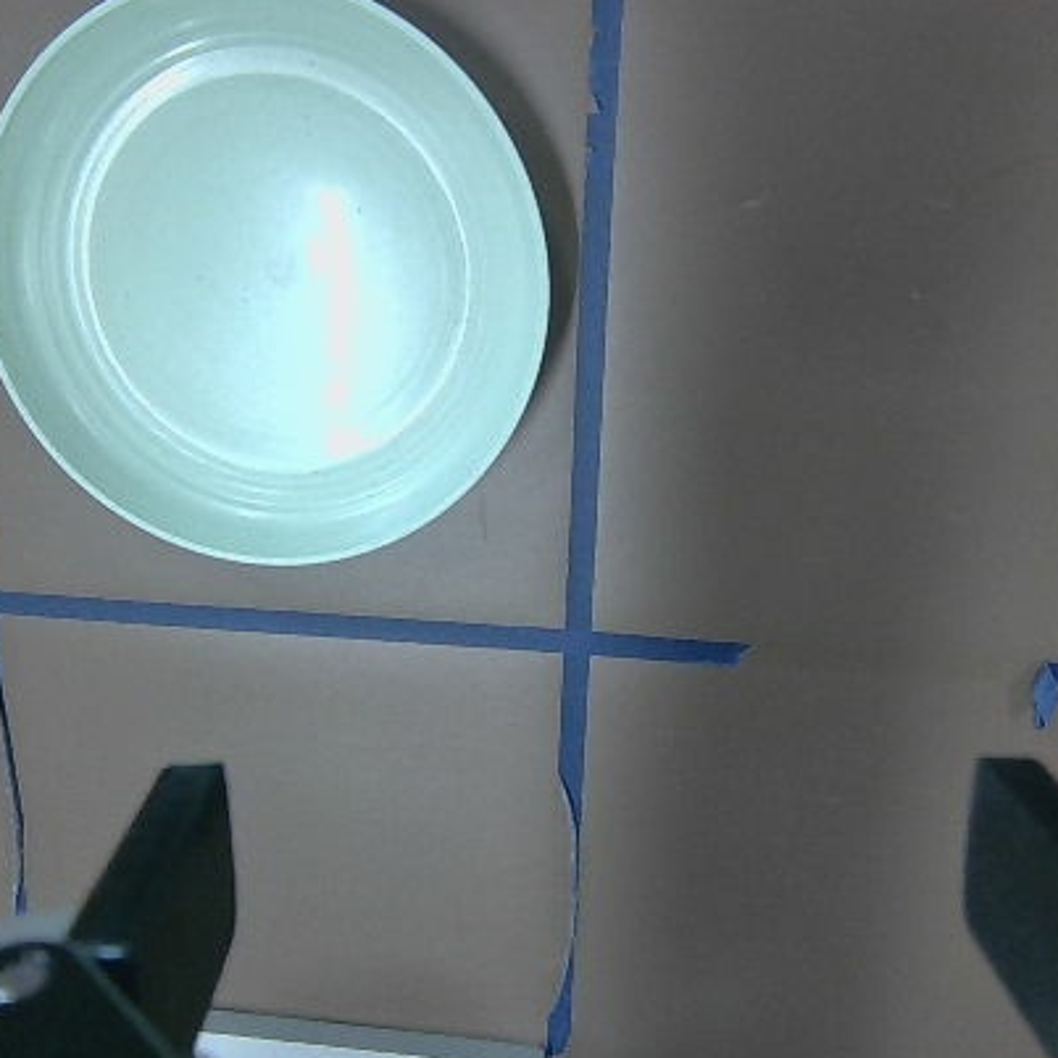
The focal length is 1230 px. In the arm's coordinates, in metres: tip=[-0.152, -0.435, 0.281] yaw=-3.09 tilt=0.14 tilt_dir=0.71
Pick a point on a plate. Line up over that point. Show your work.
Plate: at (261, 282)
Where the gripper would land: (645, 371)
Gap right in the picture ≈ -0.132 m
Gap up in the picture ≈ 0.032 m
Picture right, in the arm's axes = (cos(yaw), sin(yaw)) = (cos(-3.09), sin(-3.09)) = (-0.999, -0.052)
Picture up, in the arm's axes = (-sin(yaw), cos(yaw)) = (0.052, -0.999)
Move = gap right × picture right + gap up × picture up = -0.132 × (-0.999, -0.052) + 0.032 × (0.052, -0.999) = (0.134, -0.025) m
Goal = tip + move = (-0.152, -0.435) + (0.134, -0.025) = (-0.018, -0.460) m
Length of the move = √(0.134² + (-0.025)²) = 0.136 m
Lined up before moving (within 0.02 m)? 0.136 ≥ 0.02, so no
